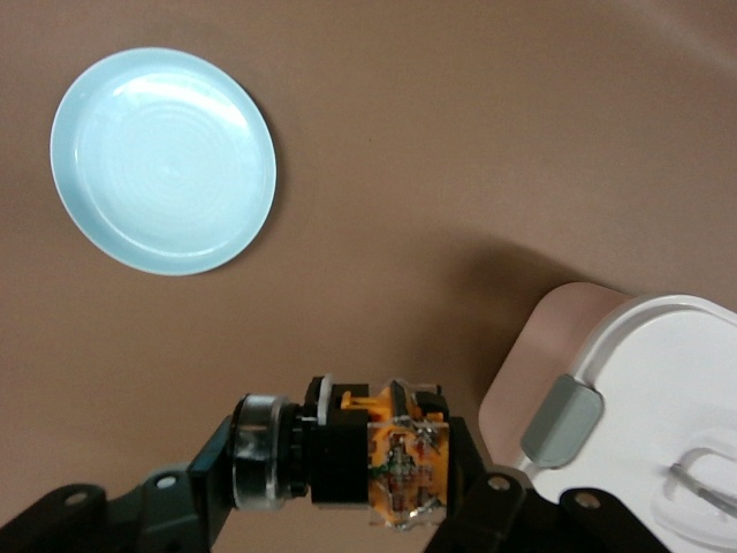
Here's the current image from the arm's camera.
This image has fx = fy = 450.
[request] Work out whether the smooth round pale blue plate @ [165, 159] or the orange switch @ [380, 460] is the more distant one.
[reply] smooth round pale blue plate
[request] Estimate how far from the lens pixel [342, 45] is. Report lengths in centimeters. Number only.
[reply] 37.8
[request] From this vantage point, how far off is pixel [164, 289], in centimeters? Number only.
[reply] 41.7
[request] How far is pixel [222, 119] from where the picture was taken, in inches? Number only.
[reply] 14.9
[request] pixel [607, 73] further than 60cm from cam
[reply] No
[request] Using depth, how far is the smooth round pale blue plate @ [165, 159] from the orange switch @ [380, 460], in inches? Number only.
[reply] 13.9
